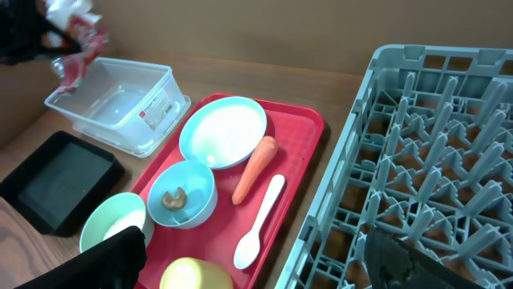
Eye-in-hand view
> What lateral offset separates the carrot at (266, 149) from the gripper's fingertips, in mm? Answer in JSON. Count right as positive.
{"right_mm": 19}
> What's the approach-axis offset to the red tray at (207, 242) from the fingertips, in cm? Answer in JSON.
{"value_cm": 23.5}
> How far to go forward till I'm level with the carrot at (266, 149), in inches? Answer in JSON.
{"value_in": 13.0}
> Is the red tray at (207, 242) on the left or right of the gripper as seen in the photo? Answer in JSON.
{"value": "left"}
